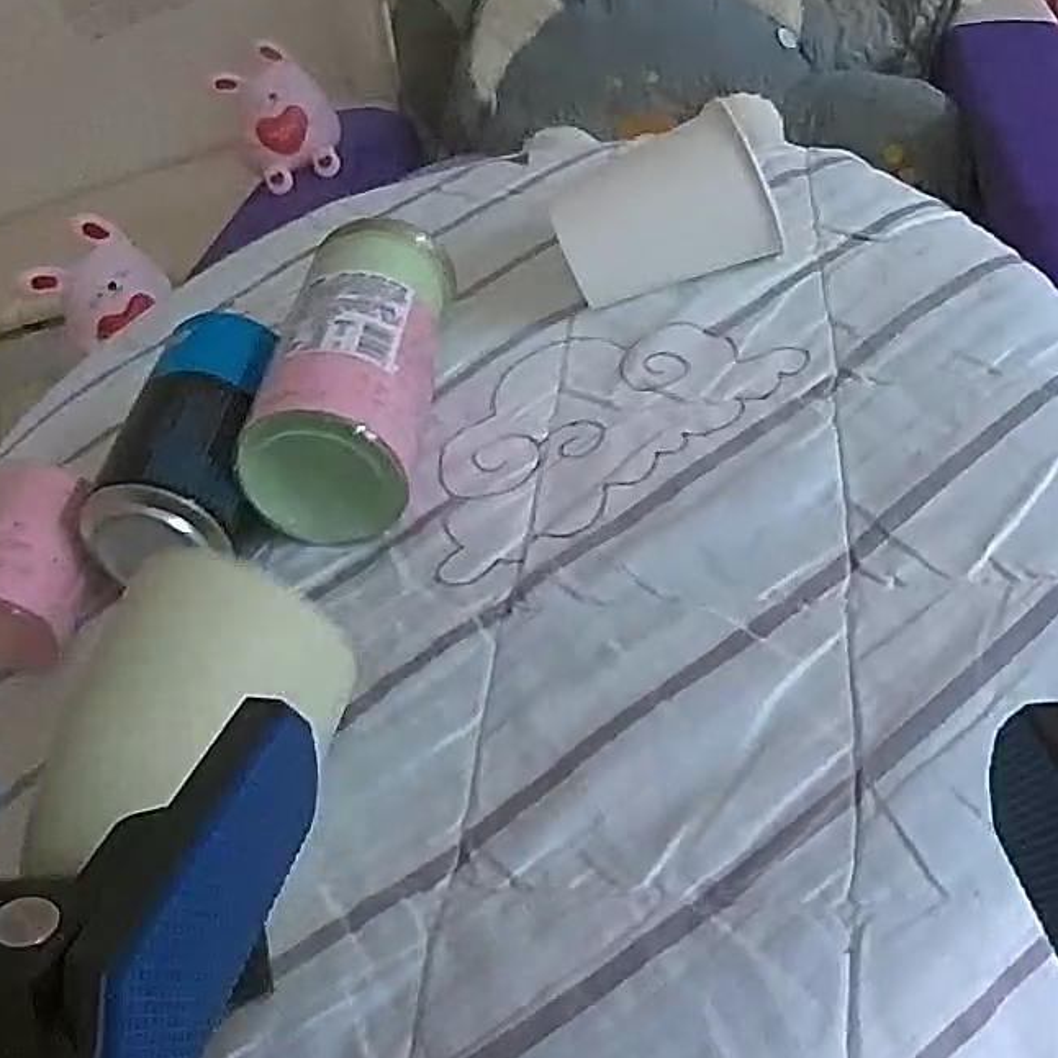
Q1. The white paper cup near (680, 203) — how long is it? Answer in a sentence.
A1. I'd put the white paper cup near (680, 203) at 8.7 cm.

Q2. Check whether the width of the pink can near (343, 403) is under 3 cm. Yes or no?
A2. no

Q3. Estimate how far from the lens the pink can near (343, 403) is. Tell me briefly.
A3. Maybe 33.8 cm.

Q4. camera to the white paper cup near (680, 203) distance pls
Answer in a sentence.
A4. That's 40.4 cm.

